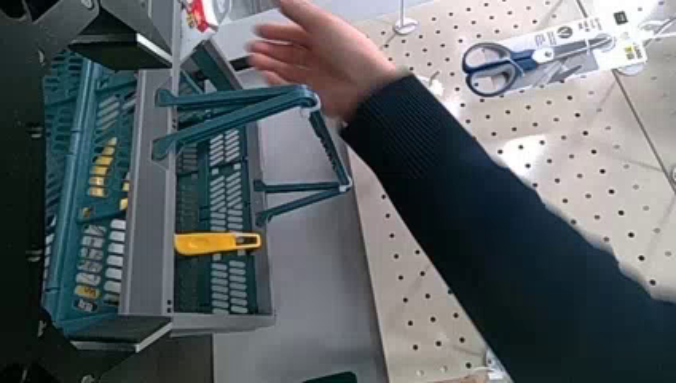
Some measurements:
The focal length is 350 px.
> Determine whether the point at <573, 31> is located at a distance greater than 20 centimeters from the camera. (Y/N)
Y.
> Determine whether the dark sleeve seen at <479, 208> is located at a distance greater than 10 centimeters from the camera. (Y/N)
Y.
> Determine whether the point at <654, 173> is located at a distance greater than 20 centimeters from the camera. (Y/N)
Y.
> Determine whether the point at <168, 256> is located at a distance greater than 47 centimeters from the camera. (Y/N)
N.
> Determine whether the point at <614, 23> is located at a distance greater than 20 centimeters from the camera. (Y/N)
Y.
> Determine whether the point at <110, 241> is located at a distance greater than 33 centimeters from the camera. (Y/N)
N.
